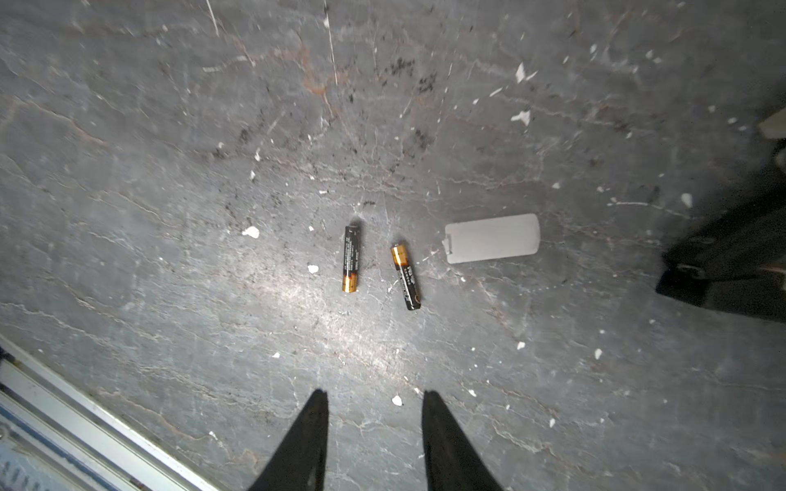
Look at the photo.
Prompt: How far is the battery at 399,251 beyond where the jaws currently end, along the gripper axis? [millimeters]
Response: 102 mm.

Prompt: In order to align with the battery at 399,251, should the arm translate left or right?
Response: Right.

